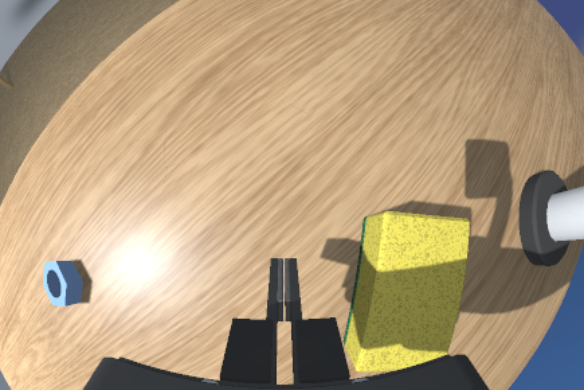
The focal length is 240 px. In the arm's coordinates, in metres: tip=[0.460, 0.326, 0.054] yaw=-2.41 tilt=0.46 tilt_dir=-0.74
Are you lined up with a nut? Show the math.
Nut: pixel (67, 283)
Where the gripper would land: (286, 260)
Gap right in the picture ≈ -0.175 m
Gap up in the picture ≈ -0.036 m
Picture right, in the arm's axes = (cos(yaw), sin(yaw)) = (cos(-2.41), sin(-2.41)) = (-0.744, -0.668)
Picture up, in the arm's axes = (-sin(yaw), cos(yaw)) = (0.668, -0.744)
Move = gap right × picture right + gap up × picture up = -0.175 × (-0.744, -0.668) + (-0.036) × (0.668, -0.744) = (0.106, 0.144) m
Target = tip + move = (0.460, 0.326) + (0.106, 0.144) = (0.566, 0.470) m
Distance to move = √(0.106² + 0.144²) = 0.179 m
Lined up (within 0.02 m)? 0.179 ≥ 0.02, so no
